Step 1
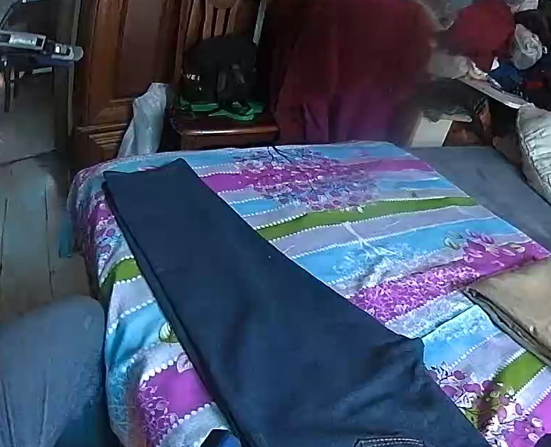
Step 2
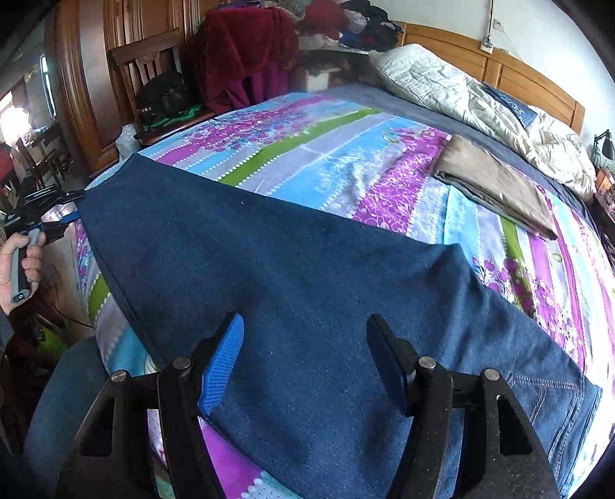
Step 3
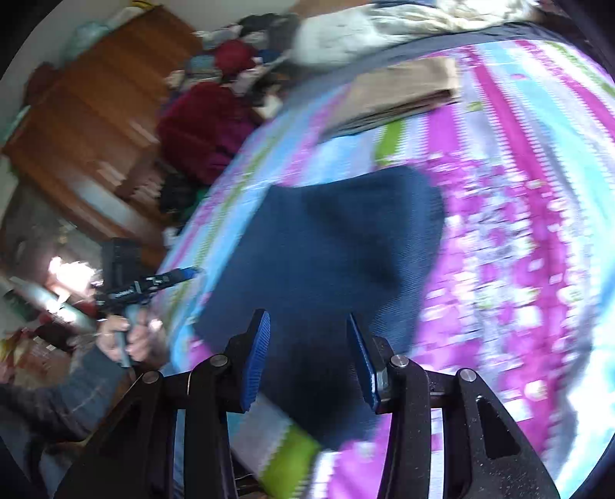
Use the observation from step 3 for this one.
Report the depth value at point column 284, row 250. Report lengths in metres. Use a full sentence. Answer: The distance from the camera to point column 284, row 250 comes out to 0.32 m.
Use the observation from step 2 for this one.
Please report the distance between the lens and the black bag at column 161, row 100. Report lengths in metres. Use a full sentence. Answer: The black bag at column 161, row 100 appears at a camera distance of 0.74 m.
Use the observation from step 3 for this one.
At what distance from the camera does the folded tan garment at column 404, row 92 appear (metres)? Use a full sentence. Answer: The distance from the camera to the folded tan garment at column 404, row 92 comes out to 0.34 m.
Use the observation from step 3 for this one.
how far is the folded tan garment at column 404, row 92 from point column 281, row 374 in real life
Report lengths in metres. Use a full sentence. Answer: Measured in 3D, the distance from point column 281, row 374 to the folded tan garment at column 404, row 92 is 0.49 m.
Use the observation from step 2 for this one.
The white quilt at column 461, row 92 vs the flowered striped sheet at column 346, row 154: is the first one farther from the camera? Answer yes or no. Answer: Yes
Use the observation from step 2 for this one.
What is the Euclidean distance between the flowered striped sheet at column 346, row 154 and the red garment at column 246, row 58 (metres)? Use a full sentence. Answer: Measured point to point, the flowered striped sheet at column 346, row 154 and the red garment at column 246, row 58 are 0.72 m apart.
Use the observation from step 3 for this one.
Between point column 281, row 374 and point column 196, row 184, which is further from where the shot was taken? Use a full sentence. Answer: Of point column 196, row 184 and point column 281, row 374, the one sitting further away is point column 196, row 184.
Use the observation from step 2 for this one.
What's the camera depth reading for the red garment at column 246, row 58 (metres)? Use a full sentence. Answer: The camera is separated from the red garment at column 246, row 58 by 0.67 m.
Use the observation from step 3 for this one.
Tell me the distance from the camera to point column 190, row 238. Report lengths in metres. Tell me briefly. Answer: Point column 190, row 238 sits 0.71 m from the camera.
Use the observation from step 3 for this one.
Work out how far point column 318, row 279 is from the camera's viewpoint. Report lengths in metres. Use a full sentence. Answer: The distance between the lens and point column 318, row 279 is 0.26 m.
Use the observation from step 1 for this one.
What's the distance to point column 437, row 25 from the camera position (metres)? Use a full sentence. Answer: The picture puts point column 437, row 25 at a depth of 1.31 m.
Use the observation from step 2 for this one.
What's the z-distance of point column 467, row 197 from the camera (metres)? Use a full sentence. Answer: Point column 467, row 197 appears at a camera distance of 0.33 m.
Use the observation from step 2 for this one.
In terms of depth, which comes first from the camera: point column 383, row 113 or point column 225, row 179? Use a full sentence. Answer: Comparing point column 383, row 113 and point column 225, row 179, the smaller distance from the camera belongs to point column 225, row 179.
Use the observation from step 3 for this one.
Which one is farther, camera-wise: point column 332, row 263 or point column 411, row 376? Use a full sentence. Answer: Of point column 332, row 263 and point column 411, row 376, the one sitting further away is point column 332, row 263.
